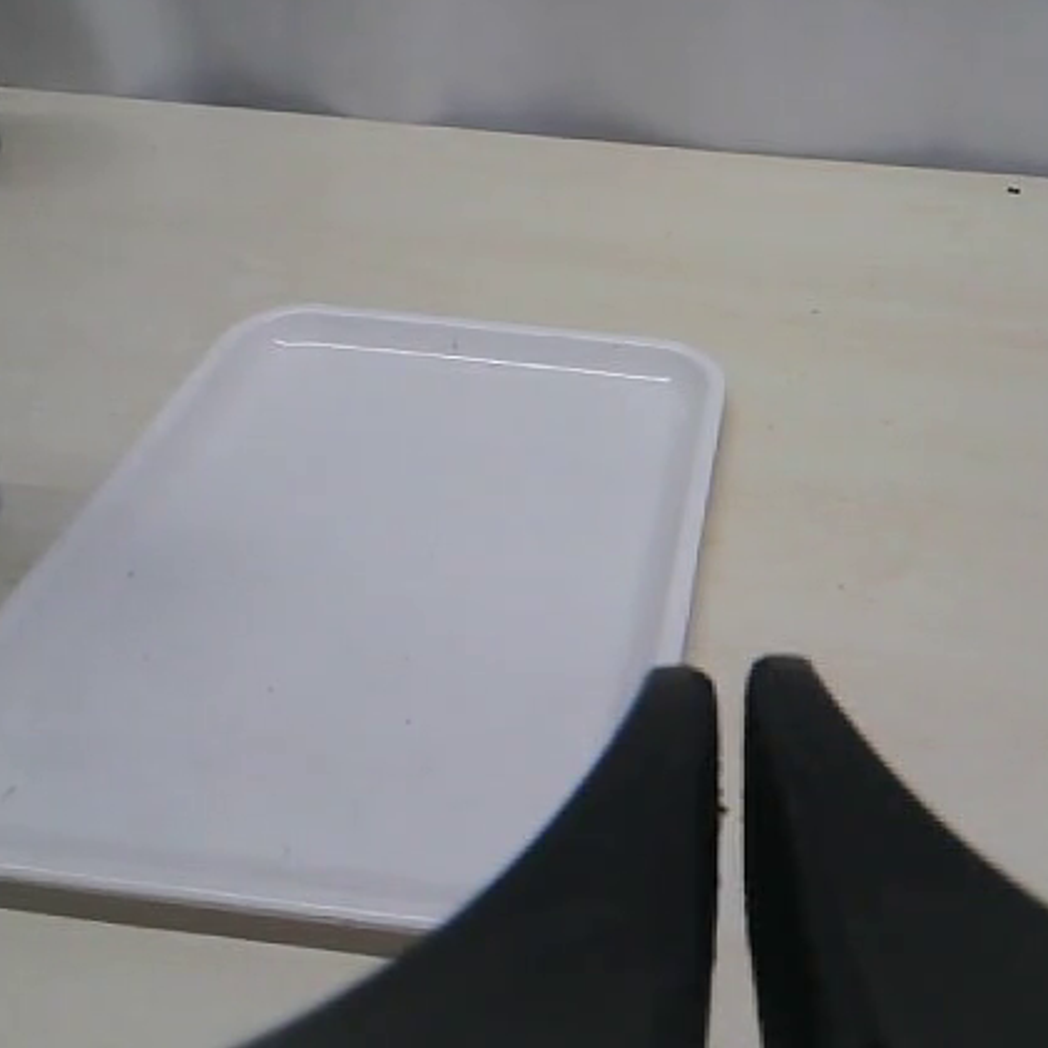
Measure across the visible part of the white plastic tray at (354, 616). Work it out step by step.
True span ~ 20.7 cm
Edges: (33, 572), (678, 656)
Span in pixels = sqrt((678 - 33)**2 + (656 - 572)**2) = 650 px
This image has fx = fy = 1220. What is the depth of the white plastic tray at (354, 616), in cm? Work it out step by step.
Distance from the camera = focal length * true span / span in pixels = 1220 * 20.7 / 650 = 38.9 cm
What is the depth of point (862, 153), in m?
0.692
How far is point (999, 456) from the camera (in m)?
0.478
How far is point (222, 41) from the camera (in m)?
0.707
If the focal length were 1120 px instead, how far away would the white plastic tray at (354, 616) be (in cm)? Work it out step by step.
Distance from the camera = focal length * true span / span in pixels = 1120 * 20.7 / 650 = 35.7 cm
